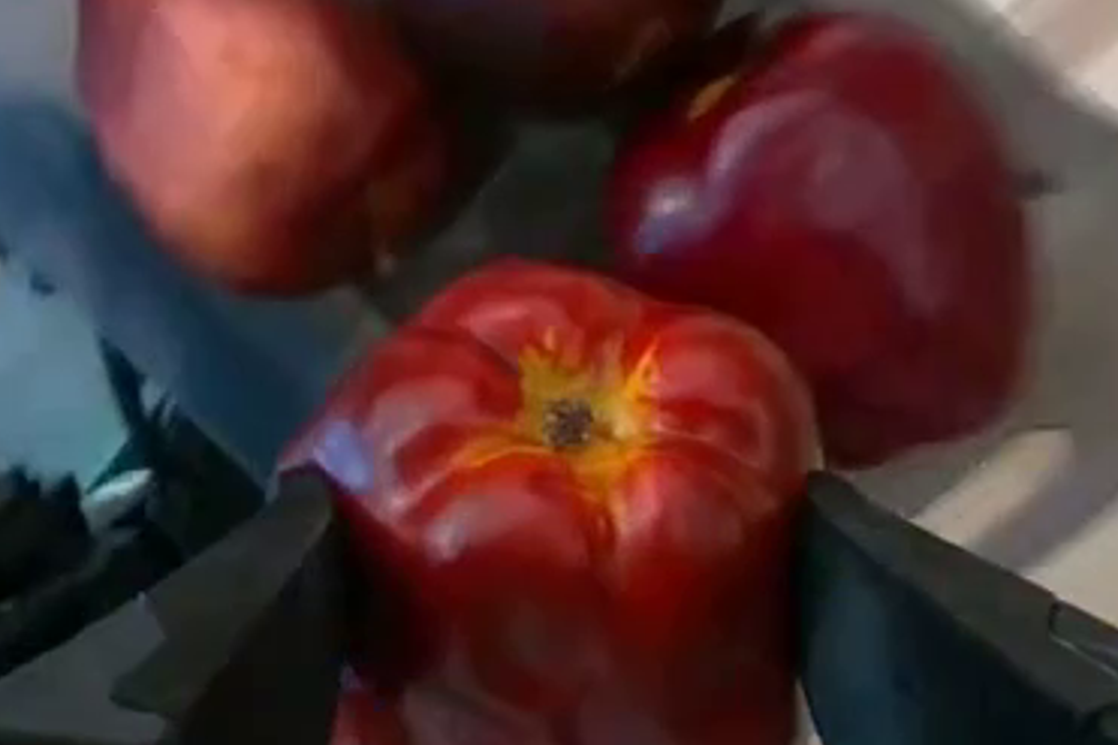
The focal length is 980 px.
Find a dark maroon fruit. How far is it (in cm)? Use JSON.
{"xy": [851, 233], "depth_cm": 15.2}
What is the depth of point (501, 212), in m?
0.190
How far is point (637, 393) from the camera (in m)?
0.099
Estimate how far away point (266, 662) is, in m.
0.074
